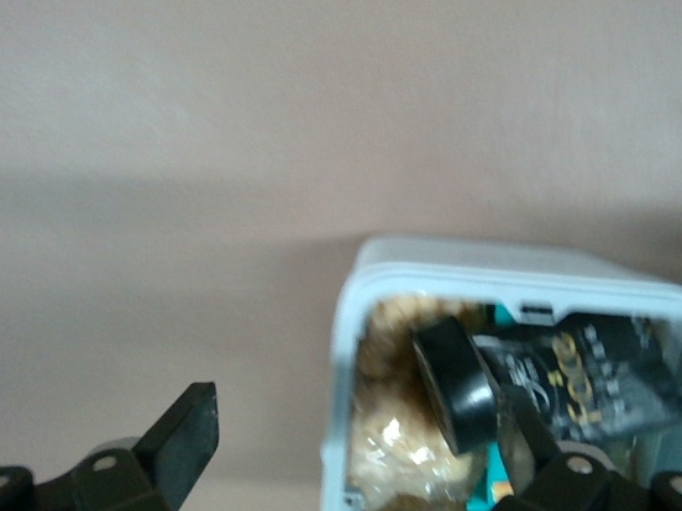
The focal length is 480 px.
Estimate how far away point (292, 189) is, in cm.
28.6
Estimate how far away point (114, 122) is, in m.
0.279
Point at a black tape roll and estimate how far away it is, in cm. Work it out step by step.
Pixel: (454, 370)
Endpoints: (436, 325), (480, 444)
Span in the image = sqrt((480 - 436)**2 + (444 - 325)**2) = 127 px
True span ~ 4.9 cm
Distance = focal length * true span / span in the image = 480 * 4.9 / 127 = 18.5 cm
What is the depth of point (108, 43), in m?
0.272
